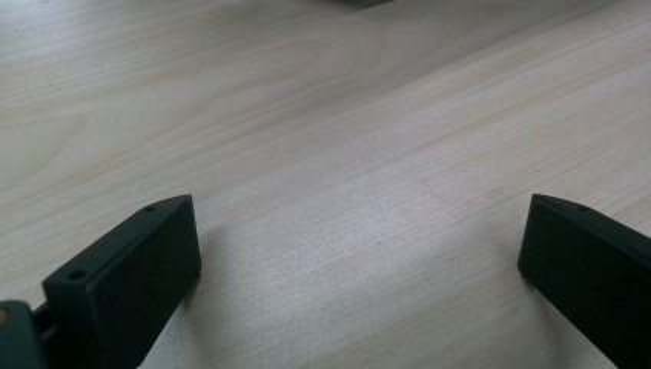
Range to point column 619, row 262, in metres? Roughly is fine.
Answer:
About 0.06 m
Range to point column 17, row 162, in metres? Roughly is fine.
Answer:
About 0.14 m
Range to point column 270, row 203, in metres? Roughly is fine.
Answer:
About 0.13 m
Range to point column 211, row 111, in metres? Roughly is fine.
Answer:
About 0.15 m
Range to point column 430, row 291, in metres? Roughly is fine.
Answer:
About 0.11 m
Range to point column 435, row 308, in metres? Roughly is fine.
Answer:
About 0.11 m
